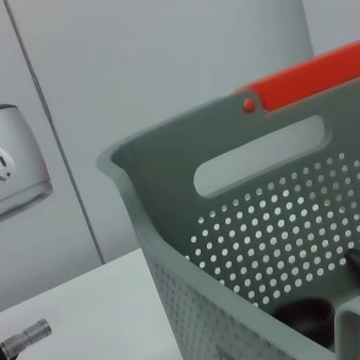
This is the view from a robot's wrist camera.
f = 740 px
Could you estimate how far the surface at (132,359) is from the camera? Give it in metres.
0.600 m

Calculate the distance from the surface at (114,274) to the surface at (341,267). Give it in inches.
10.9 in

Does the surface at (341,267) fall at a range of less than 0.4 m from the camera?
no

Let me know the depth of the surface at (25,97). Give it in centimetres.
75.0 cm

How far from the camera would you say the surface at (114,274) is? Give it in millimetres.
766 mm

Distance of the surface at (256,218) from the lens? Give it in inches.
21.2 in

